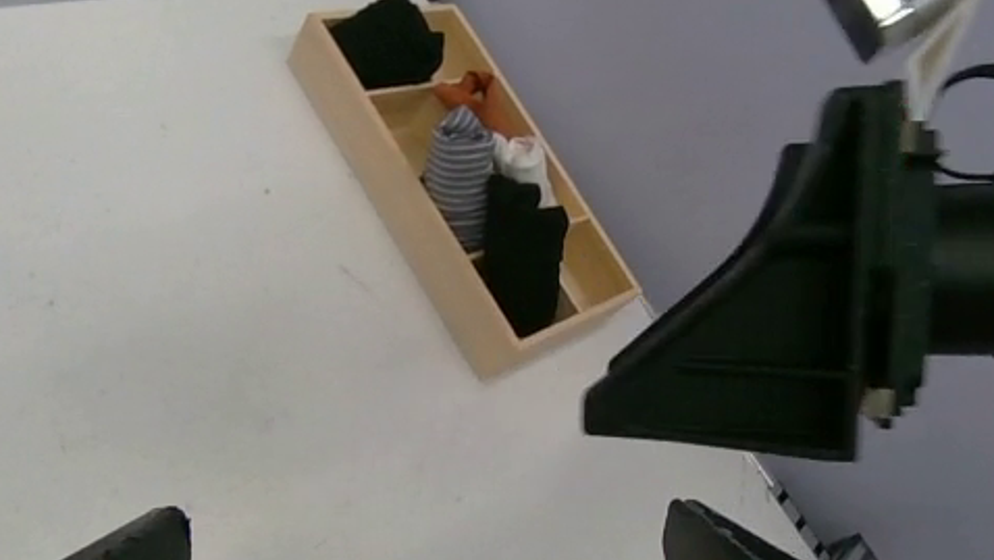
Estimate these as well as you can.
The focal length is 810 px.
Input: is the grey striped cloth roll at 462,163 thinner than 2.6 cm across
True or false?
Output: false
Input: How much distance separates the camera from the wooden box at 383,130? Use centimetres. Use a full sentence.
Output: In camera coordinates, the wooden box at 383,130 has a depth of 60.5 cm.
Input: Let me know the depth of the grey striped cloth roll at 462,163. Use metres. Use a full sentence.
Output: Relative to the camera, the grey striped cloth roll at 462,163 sits at a depth of 0.586 m.
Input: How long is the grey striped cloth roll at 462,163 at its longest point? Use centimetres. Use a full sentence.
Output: Judging from the image, the grey striped cloth roll at 462,163 is about 8.6 cm long.
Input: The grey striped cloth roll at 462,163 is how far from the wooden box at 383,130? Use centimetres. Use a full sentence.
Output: The vector from the wooden box at 383,130 to the grey striped cloth roll at 462,163 has a length of 6.9 cm.
